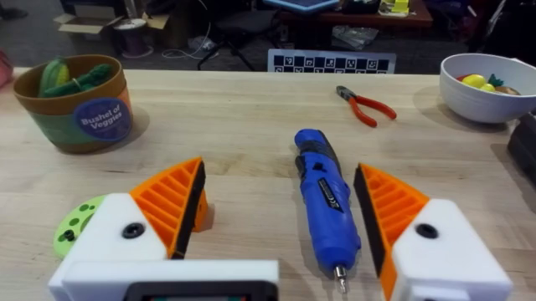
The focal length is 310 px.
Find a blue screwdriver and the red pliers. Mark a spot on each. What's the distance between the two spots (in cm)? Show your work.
Blue screwdriver: pixel (324, 188), depth ≈ 32.9 cm
Red pliers: pixel (354, 99), depth ≈ 53.4 cm
Offset across the image ≈ 15.4 cm
Depth offset = 53.4 - 32.9 = 20.5 cm
Straight-line distance = √(offset across the image² + depth offset²) = √(15.4² + 20.5²) = 25.6 cm
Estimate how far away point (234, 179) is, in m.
0.401
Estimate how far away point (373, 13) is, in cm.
130.5
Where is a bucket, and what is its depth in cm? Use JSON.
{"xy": [82, 119], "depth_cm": 40.3}
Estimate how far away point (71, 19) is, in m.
3.036
